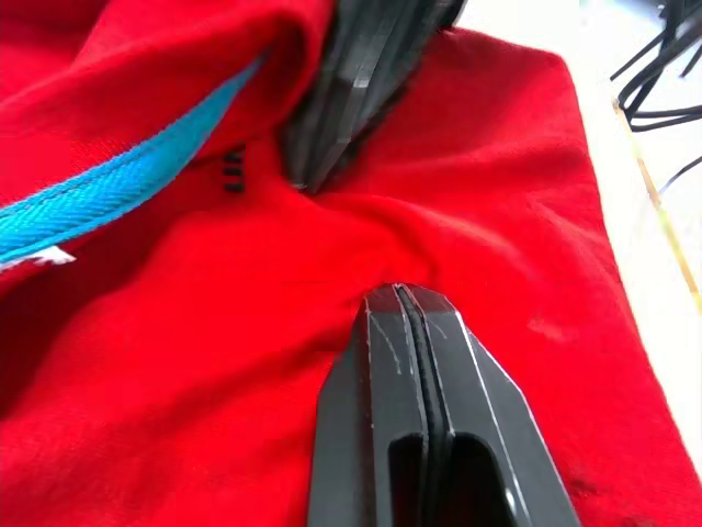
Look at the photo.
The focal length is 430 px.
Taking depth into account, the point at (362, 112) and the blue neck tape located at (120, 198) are 5.9 cm apart.
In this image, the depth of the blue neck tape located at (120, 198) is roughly 7.7 cm.
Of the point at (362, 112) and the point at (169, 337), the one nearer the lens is the point at (169, 337).
